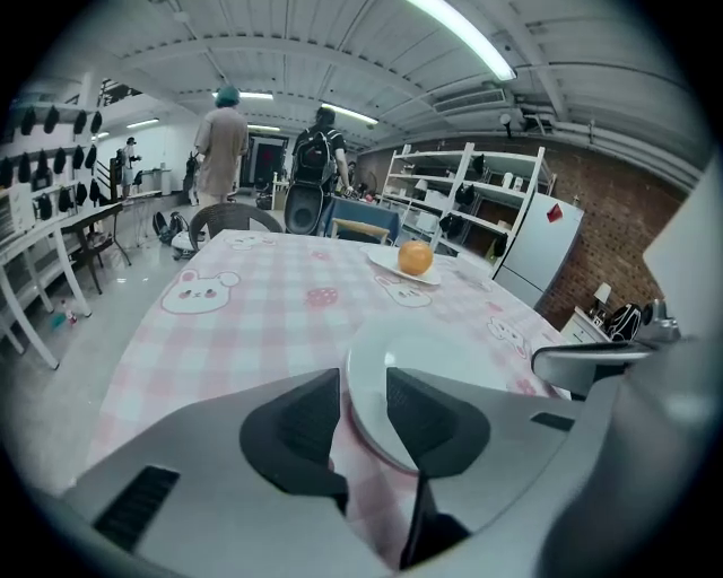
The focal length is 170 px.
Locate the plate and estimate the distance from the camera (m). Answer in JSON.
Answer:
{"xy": [440, 350], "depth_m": 0.156}

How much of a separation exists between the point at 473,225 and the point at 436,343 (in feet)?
9.759

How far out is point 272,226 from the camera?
1012 mm

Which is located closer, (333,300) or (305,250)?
(333,300)

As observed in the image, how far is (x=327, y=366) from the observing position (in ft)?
0.397

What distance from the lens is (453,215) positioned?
2.051 meters

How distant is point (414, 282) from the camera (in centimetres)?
29.4

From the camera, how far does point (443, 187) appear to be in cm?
254.7

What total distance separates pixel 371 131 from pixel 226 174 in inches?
194.88

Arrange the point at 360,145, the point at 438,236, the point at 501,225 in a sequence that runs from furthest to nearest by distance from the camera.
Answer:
the point at 360,145 > the point at 438,236 > the point at 501,225

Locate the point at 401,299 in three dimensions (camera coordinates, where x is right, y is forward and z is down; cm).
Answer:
(5.7, 23.3, 1.8)

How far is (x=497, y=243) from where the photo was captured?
1492 millimetres

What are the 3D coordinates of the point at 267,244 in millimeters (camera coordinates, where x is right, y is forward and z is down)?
(-166, 278, -75)

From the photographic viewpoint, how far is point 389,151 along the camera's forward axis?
14.242 ft

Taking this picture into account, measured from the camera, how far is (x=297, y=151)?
112.2cm

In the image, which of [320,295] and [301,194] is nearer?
[320,295]

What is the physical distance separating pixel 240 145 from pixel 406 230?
258.5 centimetres

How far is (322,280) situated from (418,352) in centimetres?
14.7
